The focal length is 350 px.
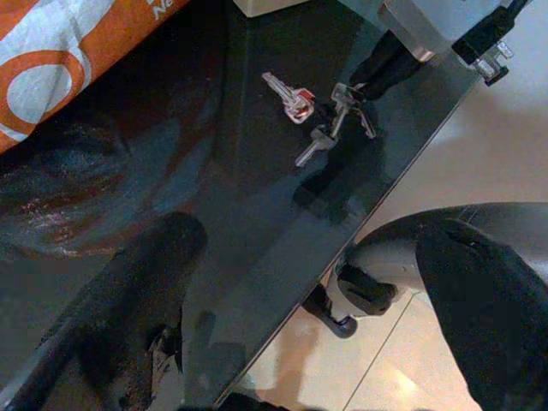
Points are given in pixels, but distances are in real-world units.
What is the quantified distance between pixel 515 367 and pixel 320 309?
878 millimetres

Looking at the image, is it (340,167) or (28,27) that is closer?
(28,27)

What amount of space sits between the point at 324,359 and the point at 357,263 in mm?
506

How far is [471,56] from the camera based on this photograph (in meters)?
0.179

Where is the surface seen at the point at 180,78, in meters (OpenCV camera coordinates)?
(-0.075, -0.099, 0.271)

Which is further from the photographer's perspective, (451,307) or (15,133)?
(15,133)

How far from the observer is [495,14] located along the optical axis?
0.536 feet

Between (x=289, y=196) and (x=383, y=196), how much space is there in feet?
0.238

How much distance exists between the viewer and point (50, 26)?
0.186 m

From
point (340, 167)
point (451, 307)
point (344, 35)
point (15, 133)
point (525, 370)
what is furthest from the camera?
point (344, 35)

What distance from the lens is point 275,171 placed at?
256 millimetres

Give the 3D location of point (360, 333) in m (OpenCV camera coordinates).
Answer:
(0.218, 0.332, 0.900)

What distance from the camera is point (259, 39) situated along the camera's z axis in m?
0.298

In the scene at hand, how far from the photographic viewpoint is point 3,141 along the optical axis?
206 mm

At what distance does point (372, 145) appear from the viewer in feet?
0.902

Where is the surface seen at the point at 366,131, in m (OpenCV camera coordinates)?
(0.070, -0.058, 0.273)

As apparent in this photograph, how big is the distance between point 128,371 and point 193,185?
0.189m

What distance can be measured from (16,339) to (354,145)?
254 millimetres

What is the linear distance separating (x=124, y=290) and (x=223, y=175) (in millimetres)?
190

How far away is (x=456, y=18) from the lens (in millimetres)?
149

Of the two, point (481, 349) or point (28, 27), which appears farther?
point (28, 27)

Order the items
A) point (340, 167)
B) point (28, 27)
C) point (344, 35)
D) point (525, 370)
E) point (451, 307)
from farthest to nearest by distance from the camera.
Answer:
point (344, 35), point (340, 167), point (28, 27), point (451, 307), point (525, 370)

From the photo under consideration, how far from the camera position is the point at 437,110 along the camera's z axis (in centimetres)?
29.6
